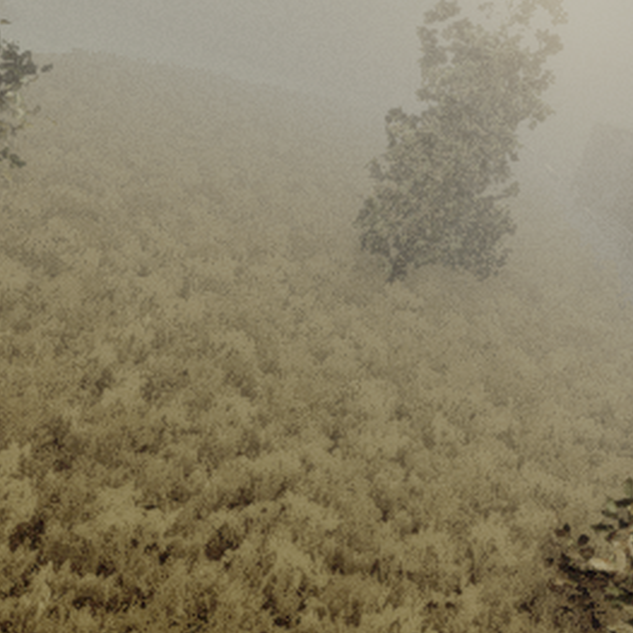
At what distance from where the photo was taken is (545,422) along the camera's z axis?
11.7 meters

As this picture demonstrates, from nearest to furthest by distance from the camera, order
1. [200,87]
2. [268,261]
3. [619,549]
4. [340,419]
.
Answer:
[619,549] < [340,419] < [268,261] < [200,87]

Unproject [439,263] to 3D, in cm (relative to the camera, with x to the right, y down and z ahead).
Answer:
(309, -136, 1899)

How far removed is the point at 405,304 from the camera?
52.4 feet

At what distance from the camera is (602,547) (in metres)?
9.45

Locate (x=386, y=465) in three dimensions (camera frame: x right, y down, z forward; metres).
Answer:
(0.93, 1.77, 10.02)

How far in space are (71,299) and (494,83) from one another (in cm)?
1123

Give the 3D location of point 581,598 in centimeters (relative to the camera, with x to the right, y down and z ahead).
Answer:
(255, 262, 758)

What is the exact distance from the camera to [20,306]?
439 inches

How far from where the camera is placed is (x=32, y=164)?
57.0 ft

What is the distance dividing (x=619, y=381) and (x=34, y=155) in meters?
13.8

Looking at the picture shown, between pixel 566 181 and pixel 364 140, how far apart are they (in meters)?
21.9

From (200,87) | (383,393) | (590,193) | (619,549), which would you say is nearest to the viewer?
(619,549)

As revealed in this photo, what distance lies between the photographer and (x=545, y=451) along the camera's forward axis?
1142 cm

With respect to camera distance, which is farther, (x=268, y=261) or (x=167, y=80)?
(x=167, y=80)

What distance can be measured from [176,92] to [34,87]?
9674 mm

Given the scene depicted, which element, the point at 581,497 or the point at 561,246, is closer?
the point at 581,497

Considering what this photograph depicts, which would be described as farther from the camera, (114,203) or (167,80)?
(167,80)

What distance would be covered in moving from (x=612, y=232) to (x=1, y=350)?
29.6 m
